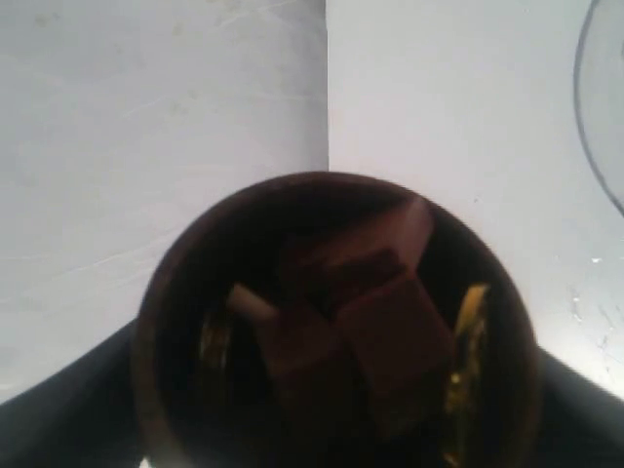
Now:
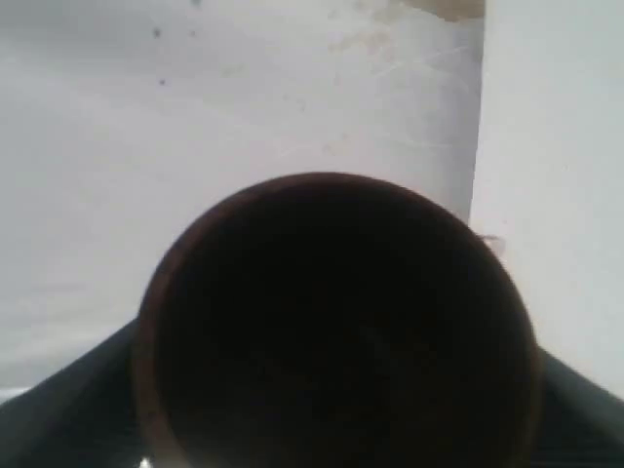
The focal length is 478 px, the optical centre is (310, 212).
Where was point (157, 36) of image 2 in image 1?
out of view
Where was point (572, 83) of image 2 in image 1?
[407, 31]
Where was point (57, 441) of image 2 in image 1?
on the gripper
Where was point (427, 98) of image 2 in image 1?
[276, 49]
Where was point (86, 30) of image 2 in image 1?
out of view
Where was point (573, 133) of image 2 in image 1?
[411, 80]
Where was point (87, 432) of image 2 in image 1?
on the gripper
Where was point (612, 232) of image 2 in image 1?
[449, 170]
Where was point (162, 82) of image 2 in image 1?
out of view
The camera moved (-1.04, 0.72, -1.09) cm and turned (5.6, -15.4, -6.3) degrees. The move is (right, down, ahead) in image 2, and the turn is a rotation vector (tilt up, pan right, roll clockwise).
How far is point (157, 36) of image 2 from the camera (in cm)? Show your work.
Same point in image 1: out of view, so can't triangulate
Depth ≈ 55.1 cm
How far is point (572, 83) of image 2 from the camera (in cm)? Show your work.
Same point in image 1: (407, 31)
Lens distortion: small
Corrected for the turn = (407, 31) rotated by (-5.6, 15.4, 6.3) degrees = (565, 87)
Disparity in x = 565 - 572 = -7 px, too small to triangulate
Depth ≈ 45.9 cm
